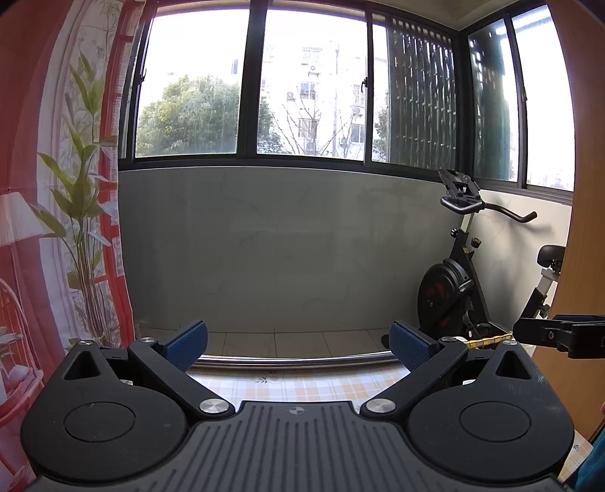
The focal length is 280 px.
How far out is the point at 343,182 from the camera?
155.6cm

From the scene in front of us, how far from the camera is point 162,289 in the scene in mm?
1593

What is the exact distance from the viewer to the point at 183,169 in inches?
56.81

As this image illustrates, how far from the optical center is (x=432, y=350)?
0.098 metres

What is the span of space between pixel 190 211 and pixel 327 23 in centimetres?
154.4

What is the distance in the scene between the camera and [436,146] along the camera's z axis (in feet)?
5.769

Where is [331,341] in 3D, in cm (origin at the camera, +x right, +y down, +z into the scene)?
(20.7, 52.0, 166.0)

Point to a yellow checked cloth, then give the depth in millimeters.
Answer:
(302, 385), 590 millimeters

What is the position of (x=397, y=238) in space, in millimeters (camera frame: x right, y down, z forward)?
(615, -106, 1668)

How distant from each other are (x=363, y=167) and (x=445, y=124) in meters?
0.806

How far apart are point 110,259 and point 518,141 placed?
2127 millimetres

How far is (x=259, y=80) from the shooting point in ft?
4.908

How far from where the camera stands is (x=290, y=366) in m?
0.645

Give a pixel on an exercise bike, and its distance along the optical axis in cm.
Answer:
(458, 287), 127.4 cm

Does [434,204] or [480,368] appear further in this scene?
[434,204]

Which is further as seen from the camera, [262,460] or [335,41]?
[335,41]

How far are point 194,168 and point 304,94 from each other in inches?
31.90

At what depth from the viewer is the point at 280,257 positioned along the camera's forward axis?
1627 mm

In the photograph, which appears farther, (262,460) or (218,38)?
(218,38)
